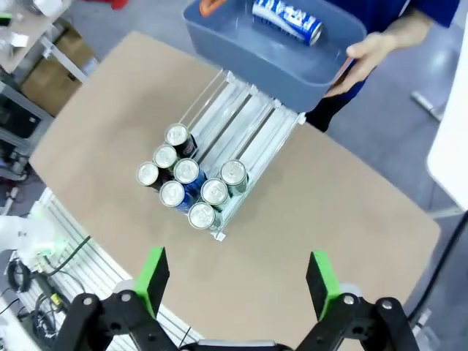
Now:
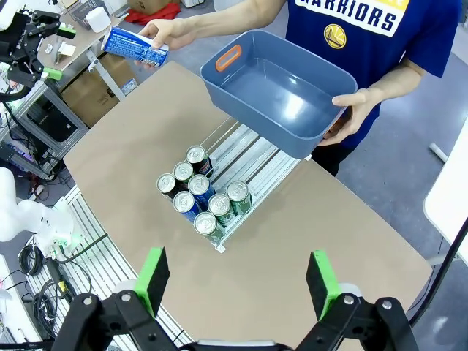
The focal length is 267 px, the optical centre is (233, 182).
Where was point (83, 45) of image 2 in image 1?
[36, 33]
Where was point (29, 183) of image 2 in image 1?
[3, 188]
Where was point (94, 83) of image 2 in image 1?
[53, 70]
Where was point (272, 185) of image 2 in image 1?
[267, 157]
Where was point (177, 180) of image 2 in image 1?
[160, 169]
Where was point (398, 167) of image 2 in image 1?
[382, 118]
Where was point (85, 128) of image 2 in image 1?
[49, 118]
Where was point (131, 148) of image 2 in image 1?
[100, 135]
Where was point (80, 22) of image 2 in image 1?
[30, 8]
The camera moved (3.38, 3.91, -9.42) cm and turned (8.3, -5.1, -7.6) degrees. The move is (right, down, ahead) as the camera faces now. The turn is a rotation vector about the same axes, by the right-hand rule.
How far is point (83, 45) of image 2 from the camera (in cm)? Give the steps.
In image 1: (36, 33)
Lens distortion: too large to triangulate
Depth by eye ≈ 136.3 cm
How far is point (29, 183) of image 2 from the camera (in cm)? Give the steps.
In image 1: (3, 188)
Lens distortion: too large to triangulate
Depth by eye ≈ 190.0 cm
